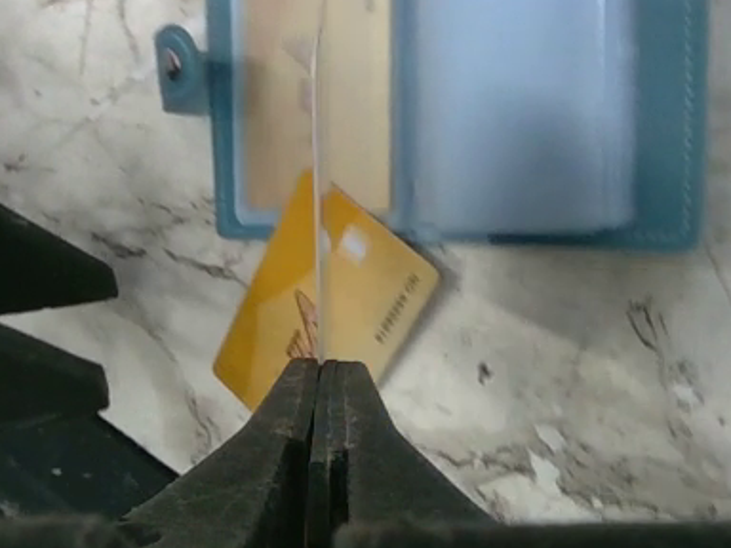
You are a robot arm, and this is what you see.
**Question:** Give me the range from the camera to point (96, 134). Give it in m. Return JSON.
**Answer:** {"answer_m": 0.310}

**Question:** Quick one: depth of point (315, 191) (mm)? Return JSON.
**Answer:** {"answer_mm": 244}

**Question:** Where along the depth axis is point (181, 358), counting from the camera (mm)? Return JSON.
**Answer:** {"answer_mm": 296}

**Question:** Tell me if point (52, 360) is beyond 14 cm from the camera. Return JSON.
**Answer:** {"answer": true}

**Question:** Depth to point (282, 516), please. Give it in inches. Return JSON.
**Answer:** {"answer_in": 3.1}

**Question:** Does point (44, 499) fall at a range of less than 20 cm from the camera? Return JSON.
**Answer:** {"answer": false}

